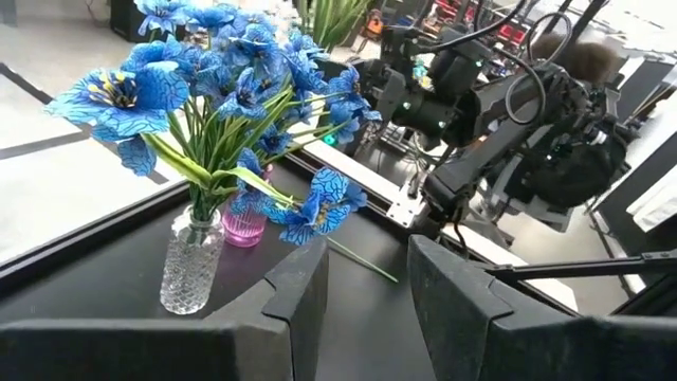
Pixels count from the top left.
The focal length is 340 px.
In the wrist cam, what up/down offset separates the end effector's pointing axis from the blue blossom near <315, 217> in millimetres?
up by 5 millimetres
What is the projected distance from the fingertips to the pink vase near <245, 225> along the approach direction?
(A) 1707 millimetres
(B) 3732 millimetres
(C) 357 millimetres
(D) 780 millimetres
(C) 357 millimetres
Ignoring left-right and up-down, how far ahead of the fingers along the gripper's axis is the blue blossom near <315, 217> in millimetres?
18 millimetres
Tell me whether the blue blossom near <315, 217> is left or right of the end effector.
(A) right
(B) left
(B) left
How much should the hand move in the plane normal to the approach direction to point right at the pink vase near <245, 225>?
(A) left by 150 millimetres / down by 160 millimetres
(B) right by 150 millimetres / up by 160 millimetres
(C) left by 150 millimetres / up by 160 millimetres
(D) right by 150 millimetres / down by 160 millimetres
(A) left by 150 millimetres / down by 160 millimetres
